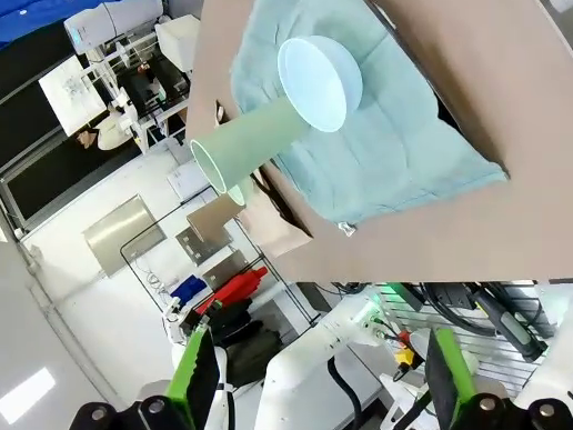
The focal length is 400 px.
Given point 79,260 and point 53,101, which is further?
point 79,260

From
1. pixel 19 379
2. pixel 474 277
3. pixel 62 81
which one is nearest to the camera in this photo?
pixel 474 277

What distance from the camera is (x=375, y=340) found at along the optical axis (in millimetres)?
1155

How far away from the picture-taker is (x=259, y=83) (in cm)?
63.1

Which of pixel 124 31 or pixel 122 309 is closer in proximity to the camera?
pixel 124 31

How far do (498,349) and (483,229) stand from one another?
0.511m

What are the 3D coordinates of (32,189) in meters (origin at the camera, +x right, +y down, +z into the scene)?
(-3.165, -0.342, 4.338)

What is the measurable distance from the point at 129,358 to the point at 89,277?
3.521ft

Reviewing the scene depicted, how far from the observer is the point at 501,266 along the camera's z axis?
41.9 cm

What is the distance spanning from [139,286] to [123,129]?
1973 millimetres

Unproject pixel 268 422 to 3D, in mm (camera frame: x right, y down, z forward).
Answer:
(-58, 566, 1004)

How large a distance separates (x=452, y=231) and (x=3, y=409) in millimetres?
3048

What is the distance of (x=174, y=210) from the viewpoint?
15.659 ft

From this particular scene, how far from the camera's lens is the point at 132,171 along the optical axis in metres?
4.702

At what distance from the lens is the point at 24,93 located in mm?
4139

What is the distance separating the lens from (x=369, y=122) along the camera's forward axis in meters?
0.467

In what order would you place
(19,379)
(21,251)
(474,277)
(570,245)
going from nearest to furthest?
(570,245) → (474,277) → (19,379) → (21,251)

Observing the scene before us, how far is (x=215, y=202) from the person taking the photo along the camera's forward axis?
43.34 inches

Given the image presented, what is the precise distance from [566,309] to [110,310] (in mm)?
4754

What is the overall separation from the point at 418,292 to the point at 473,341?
18.3 cm

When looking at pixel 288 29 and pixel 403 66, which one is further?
pixel 288 29

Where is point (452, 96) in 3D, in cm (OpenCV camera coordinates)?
(15.4, -11.3, 34.6)

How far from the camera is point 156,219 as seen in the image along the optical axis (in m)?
4.698
